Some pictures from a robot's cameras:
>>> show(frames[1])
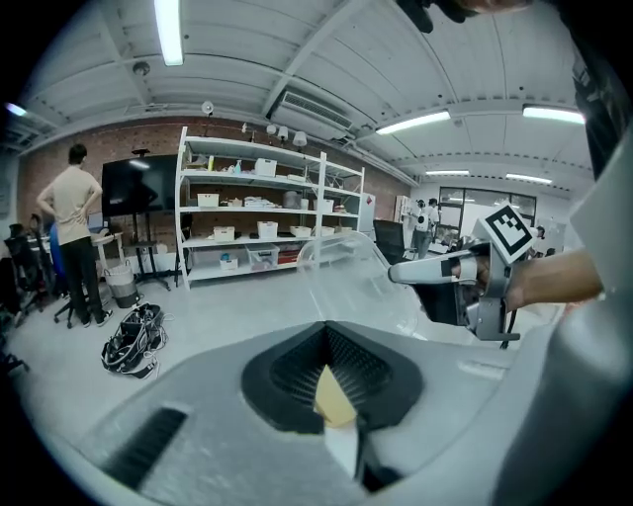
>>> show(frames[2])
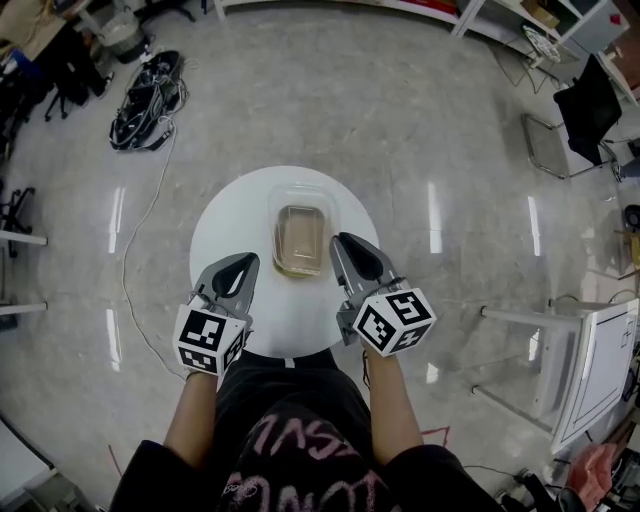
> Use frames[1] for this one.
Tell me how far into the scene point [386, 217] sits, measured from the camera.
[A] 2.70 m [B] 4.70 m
B
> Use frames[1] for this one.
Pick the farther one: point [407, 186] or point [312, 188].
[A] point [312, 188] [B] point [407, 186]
B
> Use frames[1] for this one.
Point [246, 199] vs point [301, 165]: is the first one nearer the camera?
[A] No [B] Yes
B
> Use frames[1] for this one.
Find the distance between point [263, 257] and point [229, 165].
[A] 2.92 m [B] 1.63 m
B
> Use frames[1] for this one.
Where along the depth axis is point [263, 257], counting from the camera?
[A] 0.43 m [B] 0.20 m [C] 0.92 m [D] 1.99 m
D
